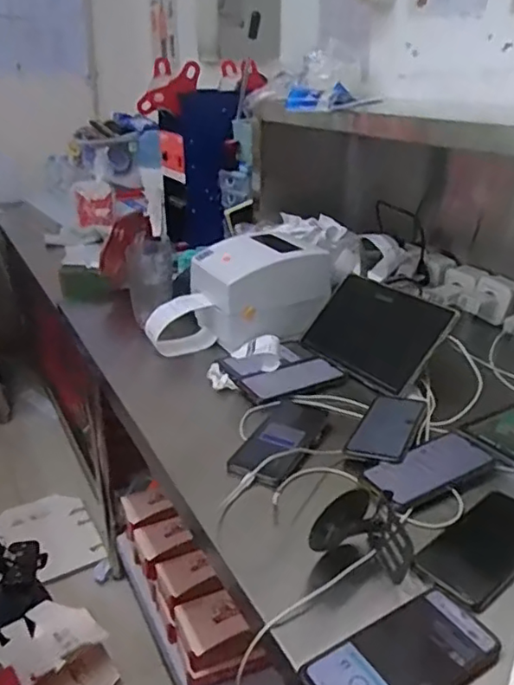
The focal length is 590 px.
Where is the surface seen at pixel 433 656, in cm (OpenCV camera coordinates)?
(15.2, 26.9, 51.6)

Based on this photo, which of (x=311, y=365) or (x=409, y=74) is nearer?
(x=311, y=365)

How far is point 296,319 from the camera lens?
113.6 cm

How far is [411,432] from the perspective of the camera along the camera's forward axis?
839 millimetres

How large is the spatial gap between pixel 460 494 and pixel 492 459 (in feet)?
0.279

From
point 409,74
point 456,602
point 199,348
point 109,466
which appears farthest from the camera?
point 109,466

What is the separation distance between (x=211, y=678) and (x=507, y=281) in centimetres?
100.7

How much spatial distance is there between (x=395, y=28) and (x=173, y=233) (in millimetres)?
876

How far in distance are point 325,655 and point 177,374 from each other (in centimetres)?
70.7

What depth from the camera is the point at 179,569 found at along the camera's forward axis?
4.386 ft

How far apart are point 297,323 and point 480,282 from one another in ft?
1.411

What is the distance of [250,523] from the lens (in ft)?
2.393

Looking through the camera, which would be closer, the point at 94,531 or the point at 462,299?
the point at 462,299

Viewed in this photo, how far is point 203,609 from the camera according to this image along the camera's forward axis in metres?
1.276

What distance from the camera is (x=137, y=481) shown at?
1.858 metres

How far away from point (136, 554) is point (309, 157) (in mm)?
1156

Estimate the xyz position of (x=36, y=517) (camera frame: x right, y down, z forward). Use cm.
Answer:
(-74.6, 59.1, 201.9)

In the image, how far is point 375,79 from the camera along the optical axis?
1.555 meters

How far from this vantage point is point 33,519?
79.41 inches

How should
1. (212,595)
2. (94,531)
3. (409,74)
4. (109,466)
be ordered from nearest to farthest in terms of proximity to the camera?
(212,595)
(409,74)
(109,466)
(94,531)

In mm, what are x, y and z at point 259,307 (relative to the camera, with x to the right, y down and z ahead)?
(4, -65, 1106)

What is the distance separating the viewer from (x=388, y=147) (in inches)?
67.96

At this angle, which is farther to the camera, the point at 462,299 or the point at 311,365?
the point at 462,299
